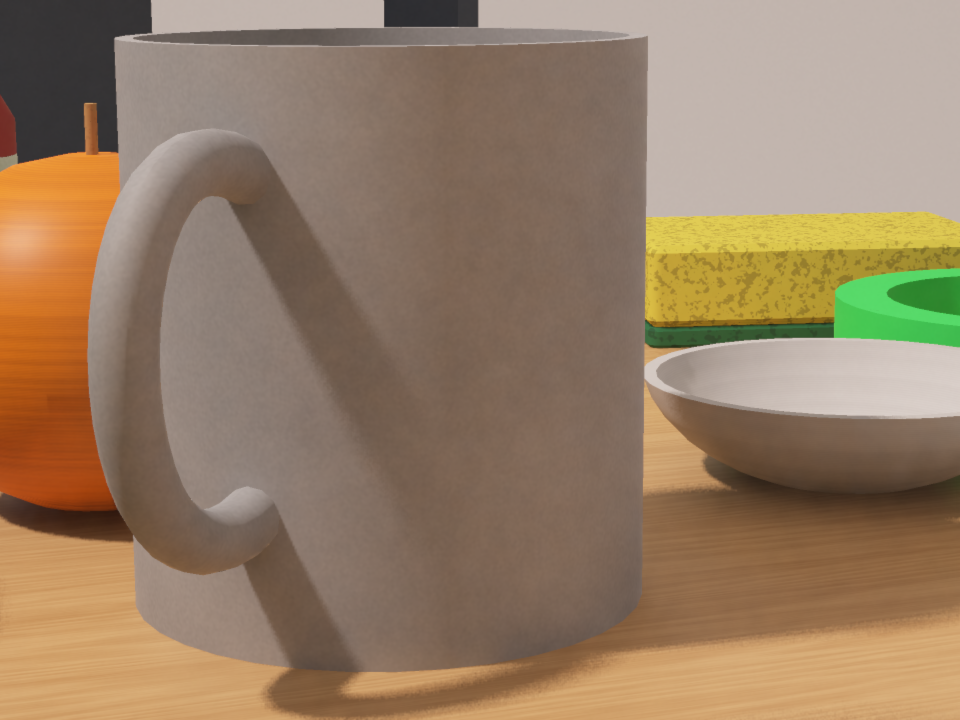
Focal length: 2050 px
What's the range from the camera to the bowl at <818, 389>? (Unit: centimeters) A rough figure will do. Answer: around 48 centimetres
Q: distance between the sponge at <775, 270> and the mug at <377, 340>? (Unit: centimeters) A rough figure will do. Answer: around 29 centimetres
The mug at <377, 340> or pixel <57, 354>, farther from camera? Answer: pixel <57, 354>
